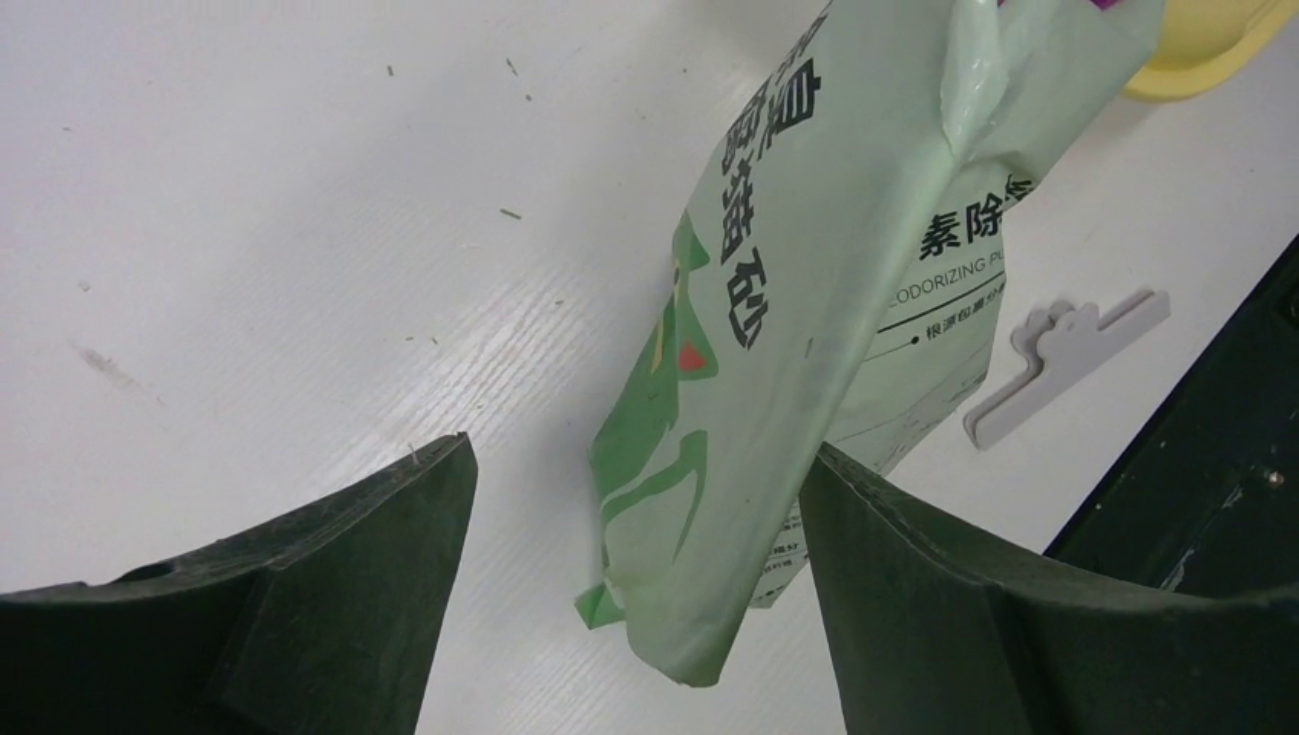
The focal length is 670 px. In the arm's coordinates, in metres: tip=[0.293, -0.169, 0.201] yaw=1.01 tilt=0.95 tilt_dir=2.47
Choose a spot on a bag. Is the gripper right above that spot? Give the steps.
Bag: at (829, 259)
Spot straight below the gripper: (596, 426)
Gap right in the picture ≈ 0.038 m
Gap up in the picture ≈ 0.041 m
Picture right, in the arm's axes = (cos(yaw), sin(yaw)) = (cos(1.01), sin(1.01)) = (0.532, 0.847)
Picture up, in the arm's axes = (-sin(yaw), cos(yaw)) = (-0.847, 0.532)
Move = gap right × picture right + gap up × picture up = 0.038 × (0.532, 0.847) + 0.041 × (-0.847, 0.532) = (-0.015, 0.054) m
New position = tip + move = (0.293, -0.169) + (-0.015, 0.054) = (0.278, -0.115) m
Length of the move = √((-0.015)² + 0.054²) = 0.056 m
Lined up (within 0.02 m)? 0.056 ≥ 0.02, so no
